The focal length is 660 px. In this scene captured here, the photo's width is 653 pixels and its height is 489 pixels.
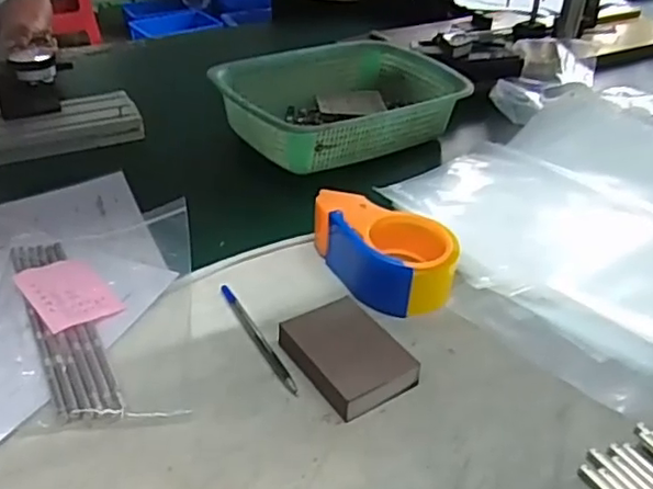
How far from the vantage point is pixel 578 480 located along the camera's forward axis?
446 mm

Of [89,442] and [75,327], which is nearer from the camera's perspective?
[89,442]

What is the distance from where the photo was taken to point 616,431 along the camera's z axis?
0.480 meters

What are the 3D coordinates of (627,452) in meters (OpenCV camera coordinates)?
(0.208, 0.144, 0.464)

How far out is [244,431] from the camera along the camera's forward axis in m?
0.470

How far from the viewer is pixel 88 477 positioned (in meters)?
0.434

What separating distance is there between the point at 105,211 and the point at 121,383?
0.909ft

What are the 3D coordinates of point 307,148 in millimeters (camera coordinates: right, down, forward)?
(-21, -107, 738)

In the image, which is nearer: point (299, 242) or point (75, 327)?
point (75, 327)

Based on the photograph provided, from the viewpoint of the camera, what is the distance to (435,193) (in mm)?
836

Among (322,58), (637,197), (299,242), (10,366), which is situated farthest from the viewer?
(322,58)

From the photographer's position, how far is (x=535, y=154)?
2.688 feet

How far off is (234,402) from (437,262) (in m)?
0.221

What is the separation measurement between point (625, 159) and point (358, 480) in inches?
21.66

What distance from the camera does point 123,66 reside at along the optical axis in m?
1.214

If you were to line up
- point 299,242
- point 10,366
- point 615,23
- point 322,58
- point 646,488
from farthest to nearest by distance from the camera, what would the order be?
1. point 615,23
2. point 322,58
3. point 299,242
4. point 10,366
5. point 646,488

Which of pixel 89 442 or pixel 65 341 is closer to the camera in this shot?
pixel 89 442

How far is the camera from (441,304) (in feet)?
1.980

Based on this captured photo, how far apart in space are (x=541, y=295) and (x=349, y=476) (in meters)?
0.264

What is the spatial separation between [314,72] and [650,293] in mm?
518

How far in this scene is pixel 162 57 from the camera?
1287mm

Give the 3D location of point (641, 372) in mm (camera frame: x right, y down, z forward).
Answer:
(250, 102, 532)

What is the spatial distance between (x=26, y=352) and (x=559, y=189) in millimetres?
586
